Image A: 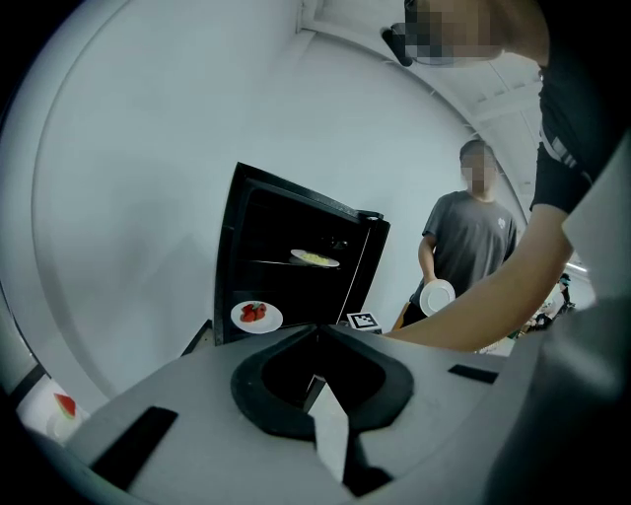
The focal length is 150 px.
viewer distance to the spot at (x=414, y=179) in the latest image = 1079 millimetres
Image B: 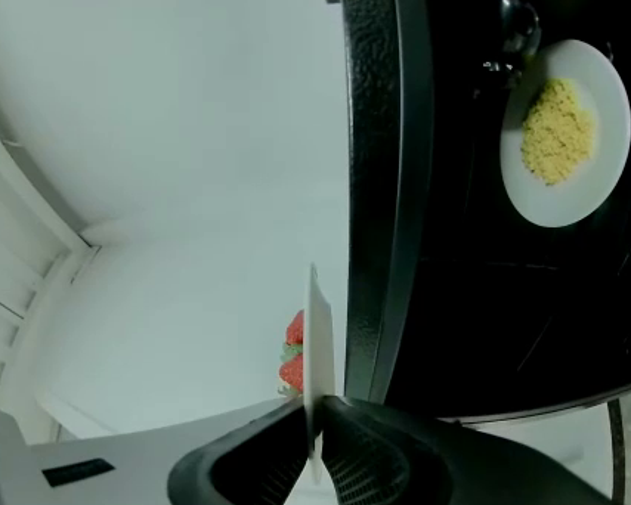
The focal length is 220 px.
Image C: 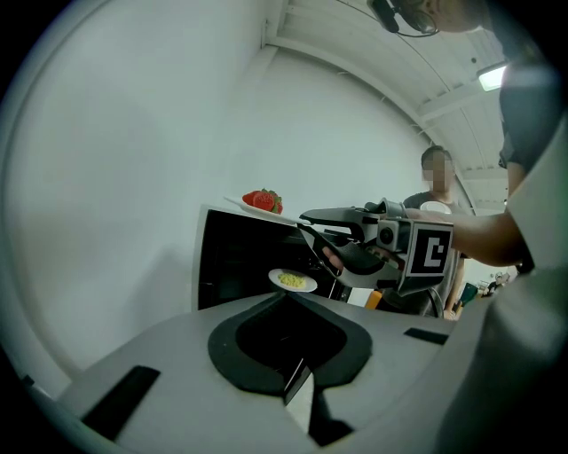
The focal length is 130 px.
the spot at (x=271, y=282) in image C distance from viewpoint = 361 millimetres
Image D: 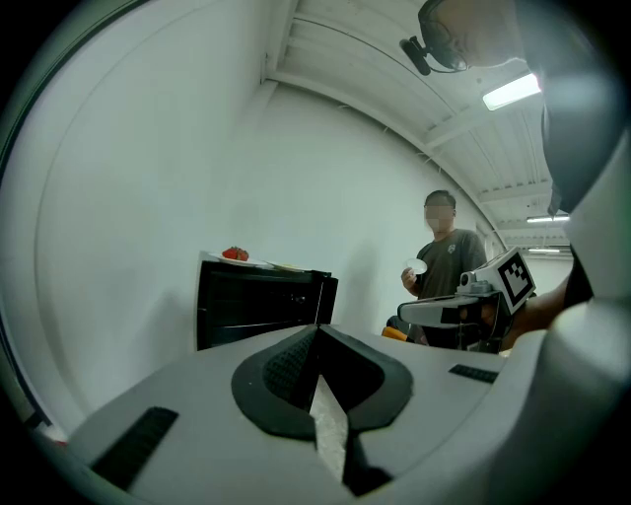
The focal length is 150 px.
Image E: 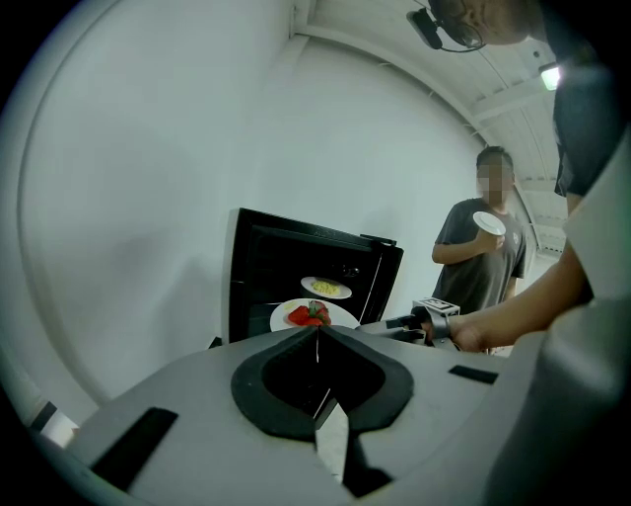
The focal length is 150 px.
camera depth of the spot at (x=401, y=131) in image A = 951 millimetres
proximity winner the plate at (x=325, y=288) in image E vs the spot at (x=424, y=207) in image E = the plate at (x=325, y=288) in image E
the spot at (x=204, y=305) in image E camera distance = 798 millimetres
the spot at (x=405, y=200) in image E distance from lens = 1068 millimetres
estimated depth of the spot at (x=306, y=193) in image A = 295 millimetres
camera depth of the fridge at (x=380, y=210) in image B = 102 millimetres
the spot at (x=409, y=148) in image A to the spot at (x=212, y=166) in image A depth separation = 331 millimetres
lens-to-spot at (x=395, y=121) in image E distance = 903 millimetres
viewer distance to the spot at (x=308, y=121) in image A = 836 millimetres
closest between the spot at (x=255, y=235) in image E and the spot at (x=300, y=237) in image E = the spot at (x=255, y=235) in image E
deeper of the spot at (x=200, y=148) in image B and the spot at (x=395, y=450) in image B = the spot at (x=200, y=148) in image B
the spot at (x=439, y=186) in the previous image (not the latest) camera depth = 1696 millimetres
